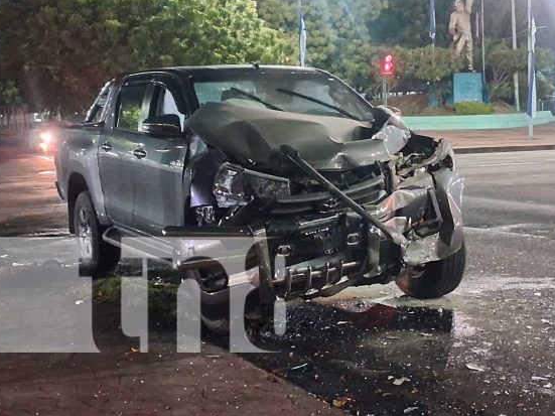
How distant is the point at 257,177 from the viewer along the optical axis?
17.9ft

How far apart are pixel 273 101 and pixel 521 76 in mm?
44268

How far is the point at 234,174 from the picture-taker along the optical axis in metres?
5.49

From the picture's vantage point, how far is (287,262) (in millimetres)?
5512

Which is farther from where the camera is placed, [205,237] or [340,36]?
[340,36]

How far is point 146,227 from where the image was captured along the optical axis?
22.3 feet

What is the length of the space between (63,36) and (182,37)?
7142 mm

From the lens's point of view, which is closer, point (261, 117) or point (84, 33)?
point (261, 117)

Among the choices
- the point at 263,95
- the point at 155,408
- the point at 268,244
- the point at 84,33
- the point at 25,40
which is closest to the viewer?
the point at 155,408

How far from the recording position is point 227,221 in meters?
5.53

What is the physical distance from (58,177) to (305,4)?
35.5m

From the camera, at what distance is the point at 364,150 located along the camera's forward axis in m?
5.67

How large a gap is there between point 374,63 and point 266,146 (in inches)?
1585

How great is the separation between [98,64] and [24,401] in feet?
104

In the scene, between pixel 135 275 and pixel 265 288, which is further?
pixel 135 275

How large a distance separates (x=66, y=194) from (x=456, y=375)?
5.11 meters

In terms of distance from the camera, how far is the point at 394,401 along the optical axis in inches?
181

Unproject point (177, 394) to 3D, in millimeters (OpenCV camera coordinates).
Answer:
(-574, 1073, 4822)

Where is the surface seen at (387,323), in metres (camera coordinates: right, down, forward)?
(0.81, 0.86, 6.18)

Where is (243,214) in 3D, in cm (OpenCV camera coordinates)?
(-22, 4, 545)

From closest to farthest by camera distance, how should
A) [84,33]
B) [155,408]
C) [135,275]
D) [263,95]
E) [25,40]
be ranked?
[155,408], [263,95], [135,275], [84,33], [25,40]

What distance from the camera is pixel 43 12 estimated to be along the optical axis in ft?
120

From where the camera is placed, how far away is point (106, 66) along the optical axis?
3413 centimetres
